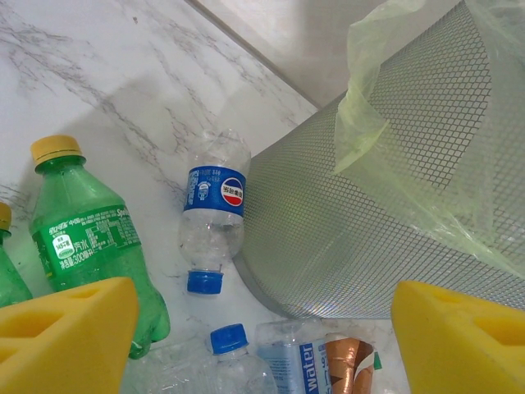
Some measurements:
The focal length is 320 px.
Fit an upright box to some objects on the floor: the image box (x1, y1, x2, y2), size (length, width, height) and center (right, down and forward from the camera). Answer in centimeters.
1. clear plastic bottle: [179, 130, 251, 295], [15.1, 5.1, 6.0], [-5.0, 1.3, 30.7] cm

